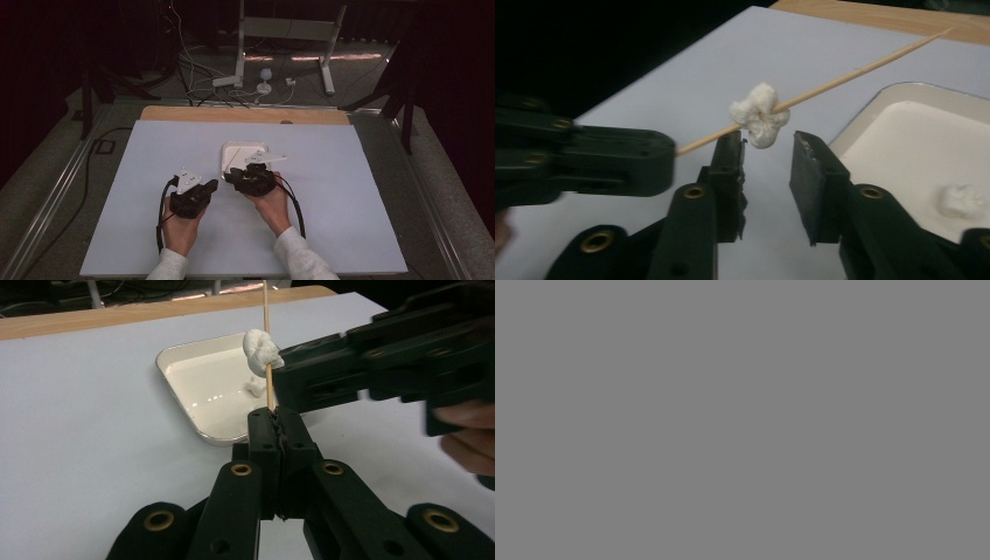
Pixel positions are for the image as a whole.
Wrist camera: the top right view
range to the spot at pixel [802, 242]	18.2 centimeters
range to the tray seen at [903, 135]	21.6 centimeters
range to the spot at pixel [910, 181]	18.9 centimeters
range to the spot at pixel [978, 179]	17.7 centimeters
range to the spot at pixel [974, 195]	17.0 centimeters
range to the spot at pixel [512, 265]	23.3 centimeters
